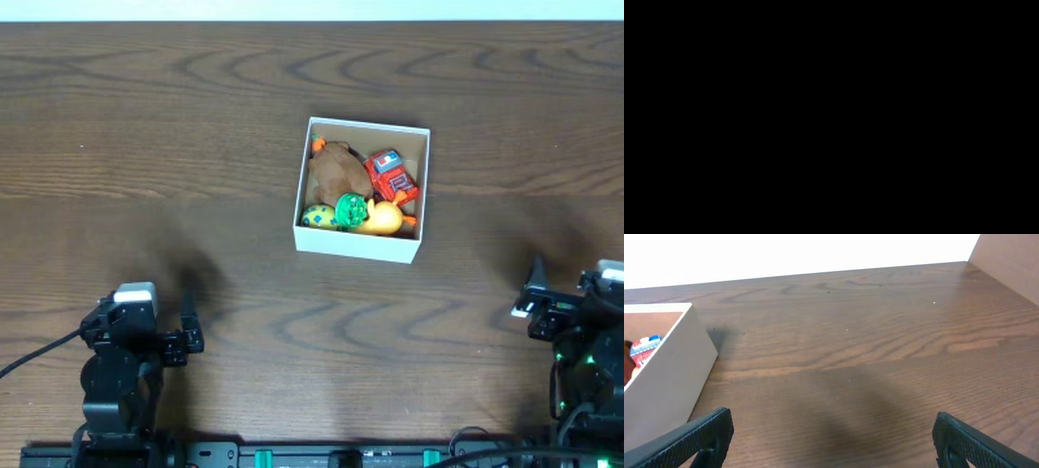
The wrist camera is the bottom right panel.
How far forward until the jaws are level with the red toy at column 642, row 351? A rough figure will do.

17 cm in the pointing direction.

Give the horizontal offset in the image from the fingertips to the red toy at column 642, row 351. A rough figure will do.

Maybe 24 cm left.

